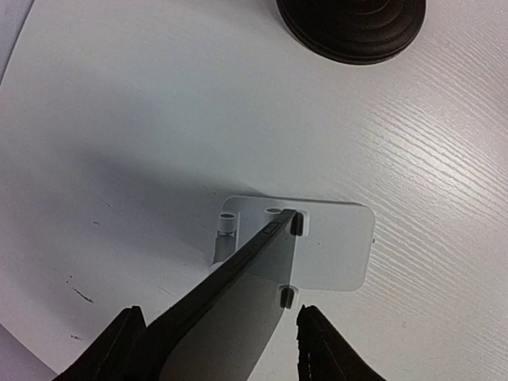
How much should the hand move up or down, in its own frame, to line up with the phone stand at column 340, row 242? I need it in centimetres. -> The up/down move of the end effector in its own frame that lines it up with the phone stand at column 340, row 242 is 5.1 centimetres down.
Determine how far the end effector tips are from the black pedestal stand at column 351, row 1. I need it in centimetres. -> Approximately 20.5 centimetres.
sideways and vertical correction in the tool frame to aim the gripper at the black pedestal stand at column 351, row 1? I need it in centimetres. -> It's 8.9 centimetres to the right and 10.8 centimetres up in the gripper's frame.
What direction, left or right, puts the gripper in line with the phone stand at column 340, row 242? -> I'm going with right.
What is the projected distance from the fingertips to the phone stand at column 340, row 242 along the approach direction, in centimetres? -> 10.2 centimetres.
